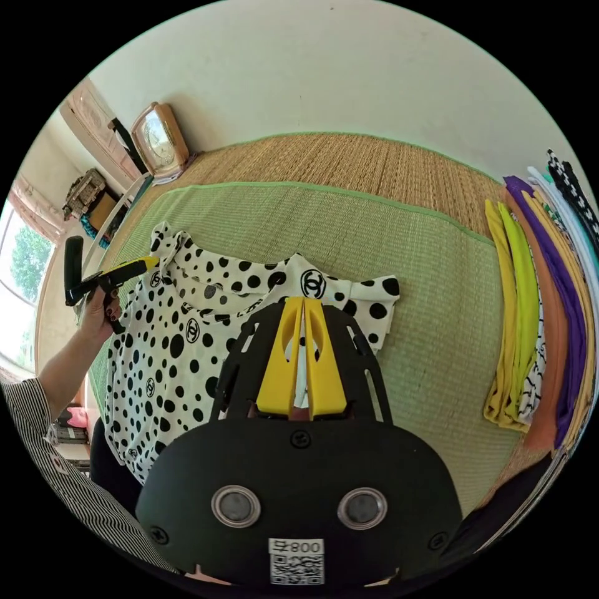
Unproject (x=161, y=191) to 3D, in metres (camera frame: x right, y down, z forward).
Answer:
(-0.522, -0.417, 0.440)

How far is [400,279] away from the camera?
172mm

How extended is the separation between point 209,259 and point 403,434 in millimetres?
282

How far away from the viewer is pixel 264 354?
0.077 m

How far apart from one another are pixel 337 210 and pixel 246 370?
231mm

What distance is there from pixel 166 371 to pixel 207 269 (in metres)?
0.164

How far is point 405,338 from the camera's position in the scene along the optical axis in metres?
0.152

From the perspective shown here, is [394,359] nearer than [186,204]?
Yes

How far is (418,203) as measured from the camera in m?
0.198

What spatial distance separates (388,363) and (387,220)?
17.7 centimetres

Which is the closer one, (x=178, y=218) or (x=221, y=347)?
(x=221, y=347)

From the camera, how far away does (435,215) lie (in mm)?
182

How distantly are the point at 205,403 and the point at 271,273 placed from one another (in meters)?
0.180

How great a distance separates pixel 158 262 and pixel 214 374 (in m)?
0.241

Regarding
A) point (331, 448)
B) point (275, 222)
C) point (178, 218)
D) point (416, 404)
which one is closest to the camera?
point (331, 448)

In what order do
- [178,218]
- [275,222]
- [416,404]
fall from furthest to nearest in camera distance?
[178,218], [275,222], [416,404]

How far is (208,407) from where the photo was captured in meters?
0.172

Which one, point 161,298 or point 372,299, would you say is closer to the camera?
point 372,299

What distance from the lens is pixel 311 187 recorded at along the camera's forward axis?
0.803ft

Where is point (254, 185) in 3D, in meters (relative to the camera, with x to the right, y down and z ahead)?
(-0.090, -0.224, 0.280)

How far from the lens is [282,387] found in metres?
0.065

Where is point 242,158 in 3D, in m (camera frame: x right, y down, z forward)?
(-0.154, -0.375, 0.340)

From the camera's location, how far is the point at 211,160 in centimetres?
39.6
